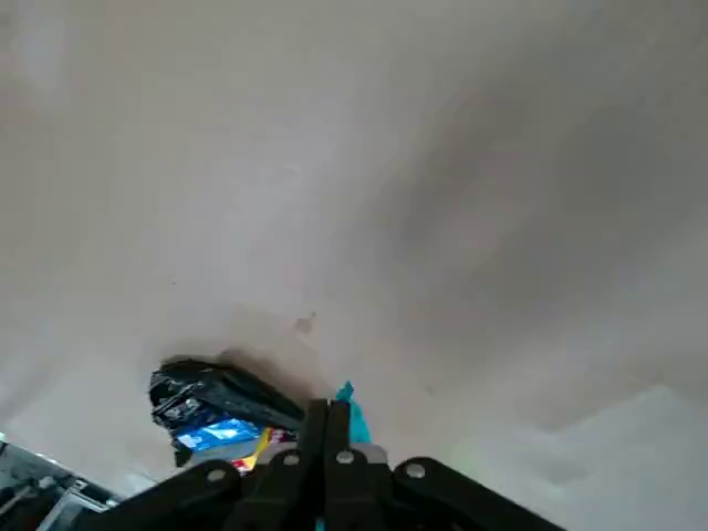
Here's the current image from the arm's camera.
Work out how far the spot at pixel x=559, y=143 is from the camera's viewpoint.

That's 37.8 cm.

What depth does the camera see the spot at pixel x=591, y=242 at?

Somewhere near 42.7 cm.

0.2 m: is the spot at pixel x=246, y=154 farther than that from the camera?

yes

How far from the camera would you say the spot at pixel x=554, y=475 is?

The camera is 67.2 cm from the spot at pixel x=554, y=475.

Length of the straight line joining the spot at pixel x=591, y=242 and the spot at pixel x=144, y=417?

89.8 cm or so.

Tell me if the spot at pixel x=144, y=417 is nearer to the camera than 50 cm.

no

